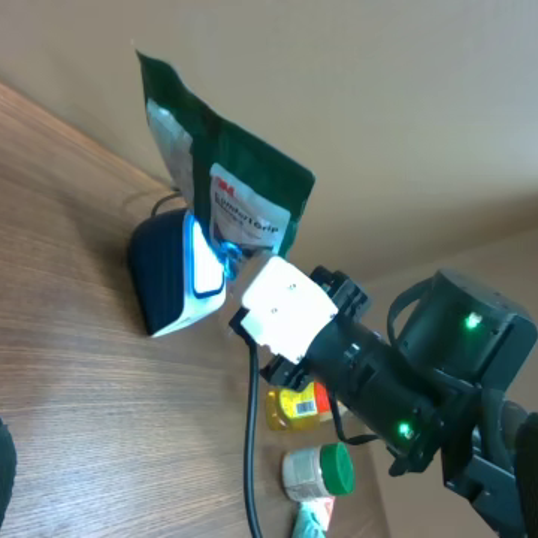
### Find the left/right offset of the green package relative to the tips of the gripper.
0.6 inches left, approximately.

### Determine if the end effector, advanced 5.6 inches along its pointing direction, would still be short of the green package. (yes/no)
yes

